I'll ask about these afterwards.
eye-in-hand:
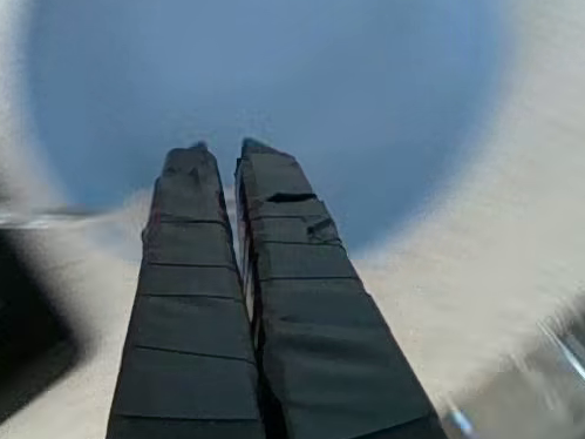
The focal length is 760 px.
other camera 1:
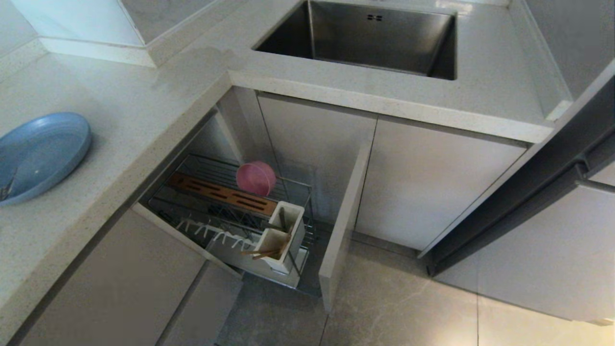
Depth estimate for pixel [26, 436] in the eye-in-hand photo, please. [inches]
12.3 inches
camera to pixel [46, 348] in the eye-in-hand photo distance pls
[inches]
12.4 inches
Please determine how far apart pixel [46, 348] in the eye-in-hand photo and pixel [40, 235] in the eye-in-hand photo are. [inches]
2.0 inches
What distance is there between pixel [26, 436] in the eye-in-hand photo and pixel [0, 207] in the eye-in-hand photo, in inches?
4.0 inches
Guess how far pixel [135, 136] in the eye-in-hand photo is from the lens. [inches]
13.1 inches
